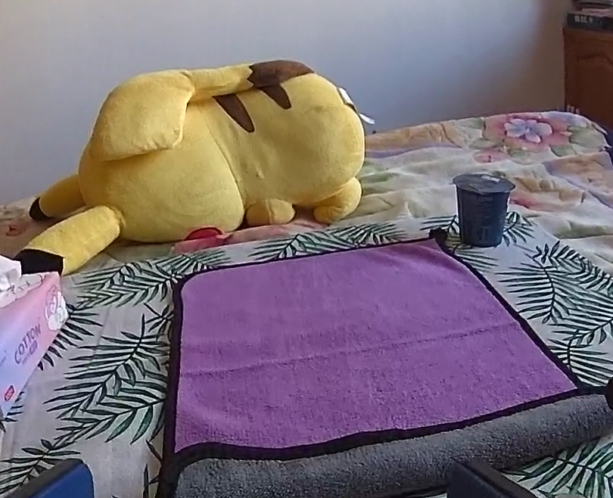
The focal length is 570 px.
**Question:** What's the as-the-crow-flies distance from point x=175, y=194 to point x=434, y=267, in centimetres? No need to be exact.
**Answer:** 33

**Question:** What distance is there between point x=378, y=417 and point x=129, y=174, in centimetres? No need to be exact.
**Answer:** 46

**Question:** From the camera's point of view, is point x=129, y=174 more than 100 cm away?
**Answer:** No.

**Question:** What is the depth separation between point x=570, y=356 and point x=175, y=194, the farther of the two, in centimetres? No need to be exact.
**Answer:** 28

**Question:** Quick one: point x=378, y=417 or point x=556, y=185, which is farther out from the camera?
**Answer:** point x=556, y=185

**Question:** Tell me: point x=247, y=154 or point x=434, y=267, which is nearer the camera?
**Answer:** point x=434, y=267

